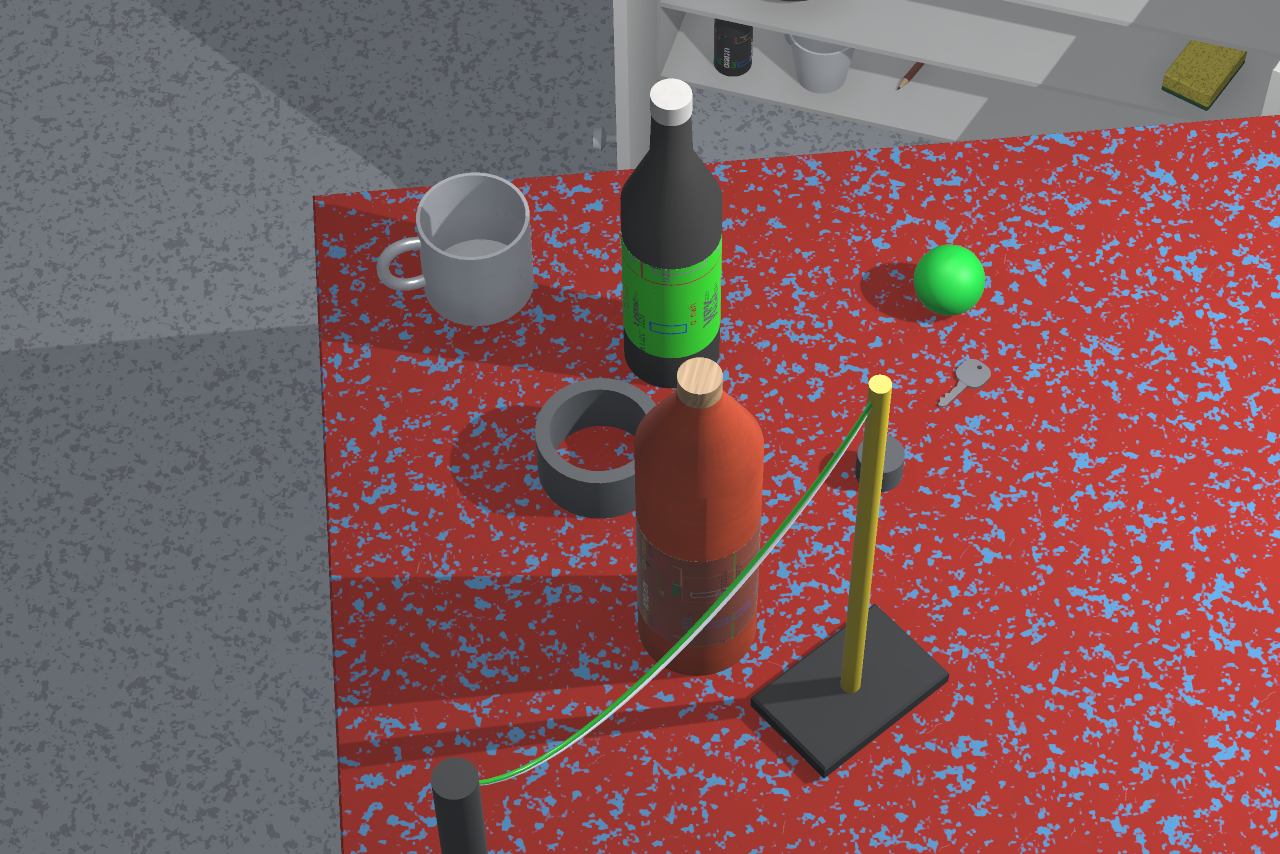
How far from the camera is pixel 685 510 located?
1.89 meters

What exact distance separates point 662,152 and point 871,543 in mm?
340

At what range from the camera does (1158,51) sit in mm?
3462

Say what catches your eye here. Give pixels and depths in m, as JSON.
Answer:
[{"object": "key", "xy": [967, 379], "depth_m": 2.214}, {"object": "ball", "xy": [949, 280], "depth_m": 2.212}]

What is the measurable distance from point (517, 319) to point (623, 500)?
0.684 ft

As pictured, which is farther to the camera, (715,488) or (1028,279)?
(1028,279)

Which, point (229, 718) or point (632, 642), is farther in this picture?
point (229, 718)

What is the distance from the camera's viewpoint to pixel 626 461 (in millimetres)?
2176

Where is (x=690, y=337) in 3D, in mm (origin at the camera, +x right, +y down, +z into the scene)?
(39, -69, 2166)

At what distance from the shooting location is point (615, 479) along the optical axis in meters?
2.11

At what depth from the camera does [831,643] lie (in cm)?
206.2

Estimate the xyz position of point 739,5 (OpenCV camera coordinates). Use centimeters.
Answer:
(12.4, -52.6, 351.5)

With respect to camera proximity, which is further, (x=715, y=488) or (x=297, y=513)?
(x=297, y=513)

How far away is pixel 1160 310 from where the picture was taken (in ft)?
7.40

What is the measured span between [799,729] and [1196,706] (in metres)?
0.29

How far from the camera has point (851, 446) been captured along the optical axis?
85.90 inches

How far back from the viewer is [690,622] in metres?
2.00

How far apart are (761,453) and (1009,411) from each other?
0.37 metres
